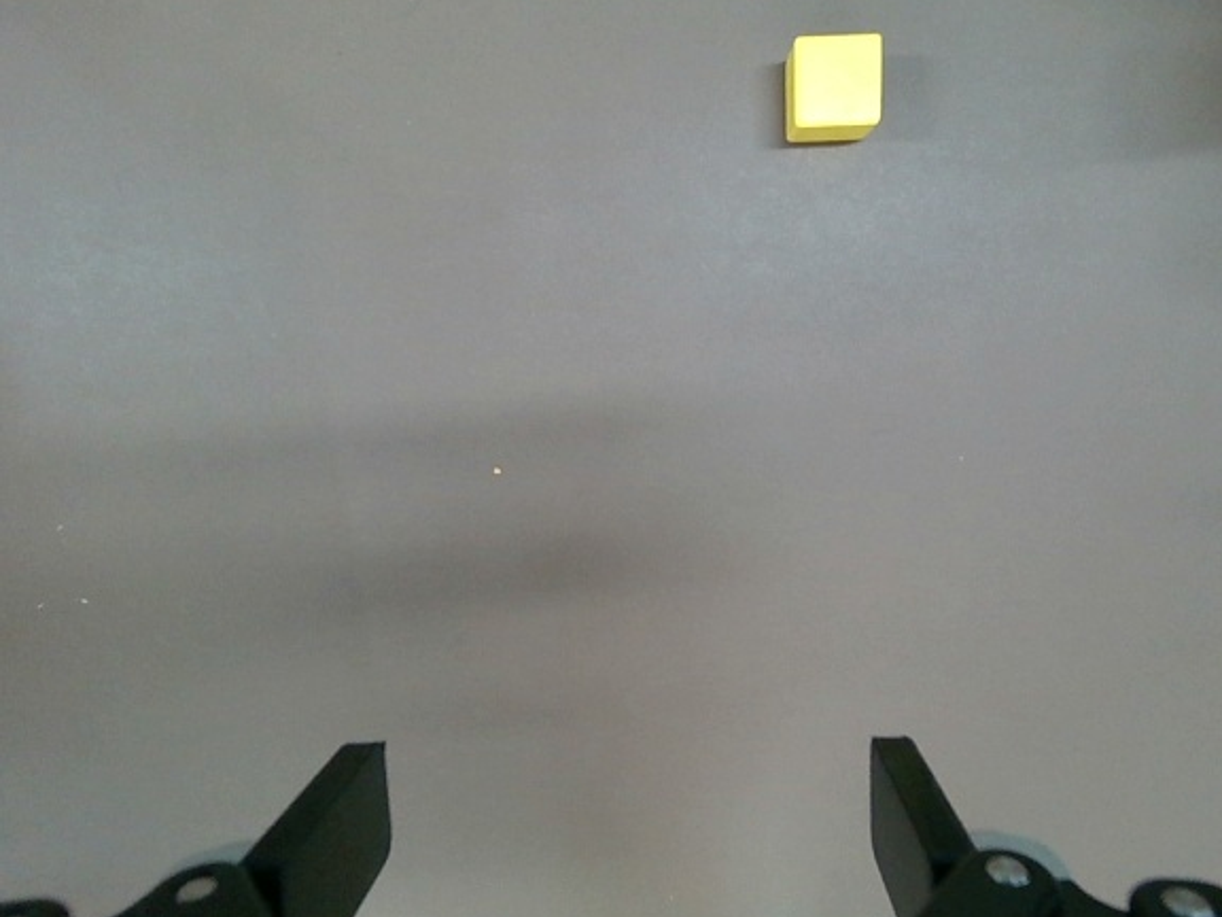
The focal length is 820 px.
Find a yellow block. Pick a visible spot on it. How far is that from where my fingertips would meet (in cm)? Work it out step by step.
Where the fingertips would meet: at (630, 754), depth ≈ 16.4 cm
Yellow block: at (832, 68), depth ≈ 46.3 cm
Ahead = object depth - fingertip depth = 46.3 - 16.4 = 29.9 cm
Right of the fingertips ≈ 9.5 cm
Down from the fingertips ≈ -27.9 cm
Straight-line distance = √(ahead² + right² + down²) = √(29.9² + 9.5² + (-27.9)²) = 42.0 cm
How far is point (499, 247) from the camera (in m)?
0.528
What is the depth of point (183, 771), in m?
0.603
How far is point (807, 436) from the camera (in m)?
0.547
